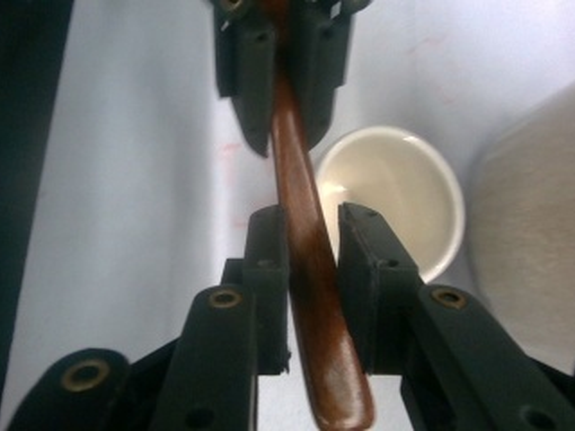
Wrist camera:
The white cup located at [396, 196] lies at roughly 18.5 centimetres from the camera.
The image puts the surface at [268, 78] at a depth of 10.8 centimetres.
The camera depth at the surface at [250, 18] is 10.2 centimetres.
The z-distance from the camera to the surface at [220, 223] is 19.8 centimetres.
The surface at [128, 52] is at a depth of 20.5 centimetres.
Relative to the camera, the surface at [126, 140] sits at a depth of 19.5 centimetres.
